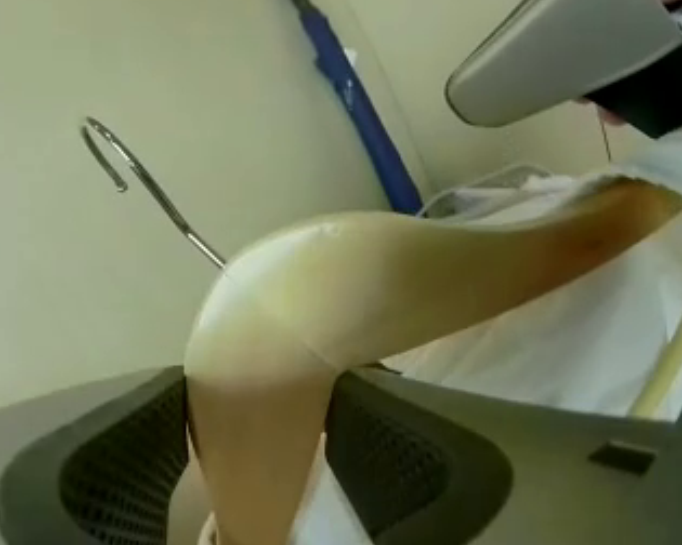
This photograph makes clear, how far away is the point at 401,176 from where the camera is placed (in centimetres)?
63.8

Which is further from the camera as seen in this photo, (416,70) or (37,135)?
(416,70)

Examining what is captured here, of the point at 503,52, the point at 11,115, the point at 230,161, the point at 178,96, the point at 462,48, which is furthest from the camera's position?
the point at 462,48

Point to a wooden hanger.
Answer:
(431,273)

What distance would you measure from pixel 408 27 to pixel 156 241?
0.594 m

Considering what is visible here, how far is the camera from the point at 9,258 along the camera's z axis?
213 mm

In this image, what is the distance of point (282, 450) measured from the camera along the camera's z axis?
3.77 inches

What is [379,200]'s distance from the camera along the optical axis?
70.6 cm

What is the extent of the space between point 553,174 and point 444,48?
12.43 inches

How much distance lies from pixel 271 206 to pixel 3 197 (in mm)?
352

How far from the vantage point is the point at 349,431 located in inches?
3.56

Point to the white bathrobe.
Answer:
(555, 325)

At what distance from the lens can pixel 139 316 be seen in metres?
0.323

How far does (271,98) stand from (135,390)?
0.529 meters

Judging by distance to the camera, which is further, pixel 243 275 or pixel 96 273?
pixel 96 273

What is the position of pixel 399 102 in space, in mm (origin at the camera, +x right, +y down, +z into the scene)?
(136, -347, 638)

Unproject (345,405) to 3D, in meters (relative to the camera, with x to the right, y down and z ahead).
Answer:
(0.002, 0.037, 0.092)

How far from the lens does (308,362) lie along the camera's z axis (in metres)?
0.095

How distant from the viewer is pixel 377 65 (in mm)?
603
